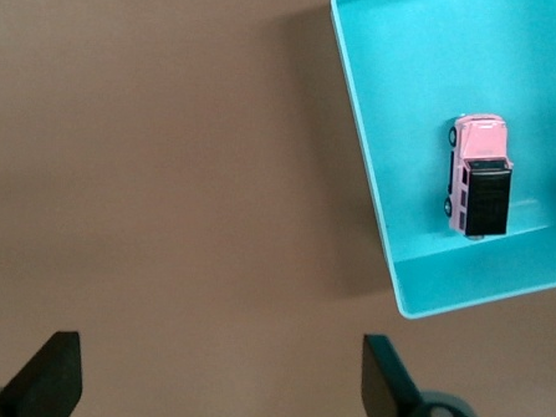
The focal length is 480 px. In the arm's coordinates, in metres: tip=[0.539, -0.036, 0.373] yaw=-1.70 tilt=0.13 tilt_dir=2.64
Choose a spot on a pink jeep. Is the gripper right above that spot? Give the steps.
Pink jeep: at (480, 174)
Spot straight below the gripper: (261, 142)
Error right in the picture ≈ 0.222 m
Error up in the picture ≈ -0.026 m
Picture right, in the arm's axes = (cos(yaw), sin(yaw)) = (cos(-1.70), sin(-1.70)) = (-0.129, -0.992)
Picture up, in the arm's axes = (-sin(yaw), cos(yaw)) = (0.992, -0.129)
Move = error right * picture right + error up * picture up = 0.222 * (-0.129, -0.992) + (-0.026) * (0.992, -0.129) = (-0.054, -0.217) m
Goal = tip + move = (0.539, -0.036) + (-0.054, -0.217) = (0.485, -0.253) m
Distance to move = sqrt((-0.054)^2 + (-0.217)^2) = 0.224 m
Lined up (within 0.02 m)? 0.224 >= 0.02, so no
